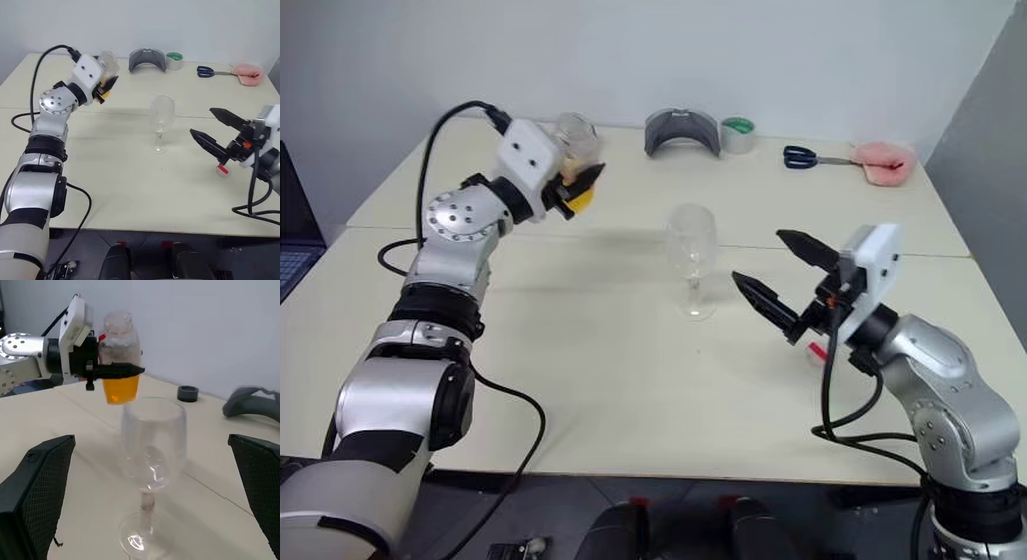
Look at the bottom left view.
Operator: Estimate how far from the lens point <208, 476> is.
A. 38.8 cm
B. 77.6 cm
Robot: A
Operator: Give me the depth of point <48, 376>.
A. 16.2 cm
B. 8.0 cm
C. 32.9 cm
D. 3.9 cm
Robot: C
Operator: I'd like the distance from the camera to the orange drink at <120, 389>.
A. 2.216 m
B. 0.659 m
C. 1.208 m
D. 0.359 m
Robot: D
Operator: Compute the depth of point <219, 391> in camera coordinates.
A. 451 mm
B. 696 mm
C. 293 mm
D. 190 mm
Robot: B
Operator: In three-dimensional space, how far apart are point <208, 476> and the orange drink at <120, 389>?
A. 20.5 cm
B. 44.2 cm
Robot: A
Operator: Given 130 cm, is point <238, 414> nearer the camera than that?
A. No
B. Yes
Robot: B
